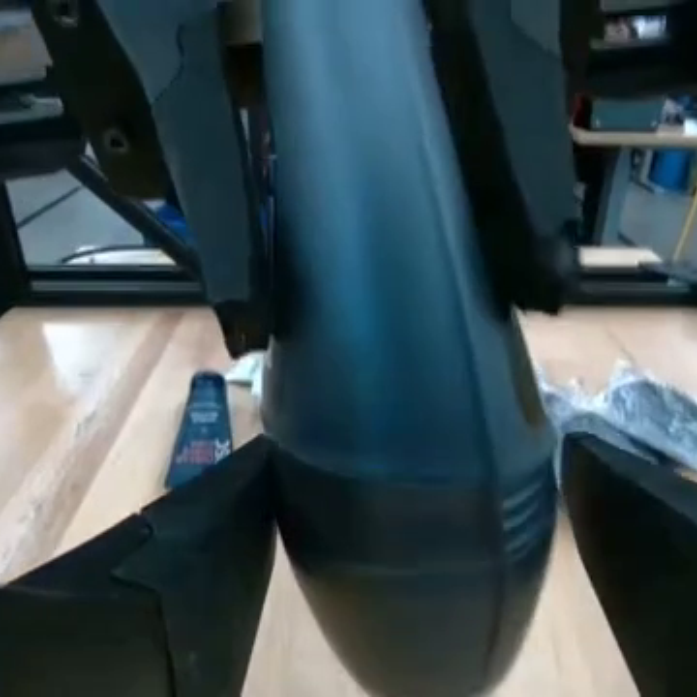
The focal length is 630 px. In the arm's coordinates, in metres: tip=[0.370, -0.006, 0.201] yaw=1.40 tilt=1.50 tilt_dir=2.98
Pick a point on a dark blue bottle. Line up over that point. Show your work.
Dark blue bottle: at (395, 388)
Where the gripper would land: (420, 459)
Offset right in the image ≈ -0.007 m
Offset up in the image ≈ -0.025 m, ignoring height (the point only appears above the landing spot because of the viewpoint)
Image right, in the arm's axes = (cos(yaw), sin(yaw)) = (cos(1.40), sin(1.40)) = (0.170, 0.985)
Image up, in the arm's axes = (-sin(yaw), cos(yaw)) = (-0.985, 0.170)
Move = offset right × image right + offset up × image up = -0.007 × (0.170, 0.985) + (-0.025) × (-0.985, 0.170) = (0.023, -0.011) m
Target = tip + move = (0.370, -0.006) + (0.023, -0.011) = (0.393, -0.017) m
Distance to move = √(0.023² + (-0.011)²) = 0.025 m
Lined up before the move (within 0.02 m)? 0.025 ≥ 0.02, so no
